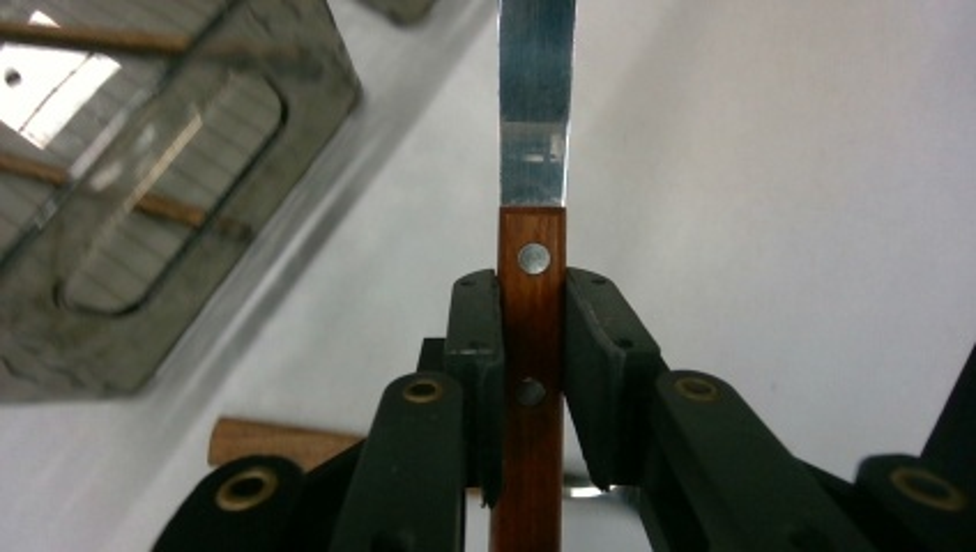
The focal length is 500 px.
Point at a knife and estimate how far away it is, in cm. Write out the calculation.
Pixel: (519, 233)
Endpoints: (498, 275), (564, 276)
Size in the image = √((564 - 498)² + (276 - 275)²) = 66 px
True size ≈ 1.2 cm
Distance = focal length × true size / size in the image = 500 × 1.2 / 66 = 9.1 cm
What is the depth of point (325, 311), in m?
0.184
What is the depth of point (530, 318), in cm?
9.3
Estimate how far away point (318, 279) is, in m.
0.187
